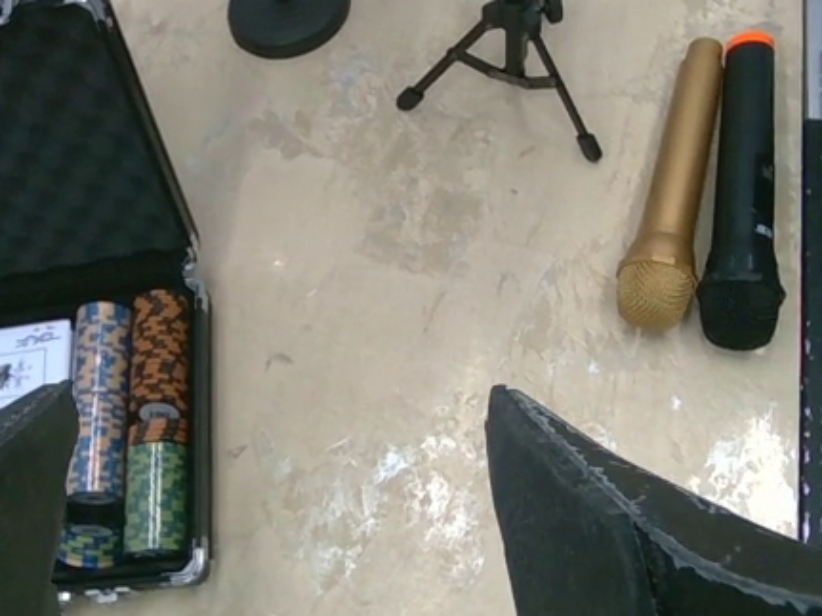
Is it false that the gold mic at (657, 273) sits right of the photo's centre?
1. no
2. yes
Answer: 1
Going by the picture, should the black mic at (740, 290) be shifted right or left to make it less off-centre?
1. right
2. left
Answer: 2
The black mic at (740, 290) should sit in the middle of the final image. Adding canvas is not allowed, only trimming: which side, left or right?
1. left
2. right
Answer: 1
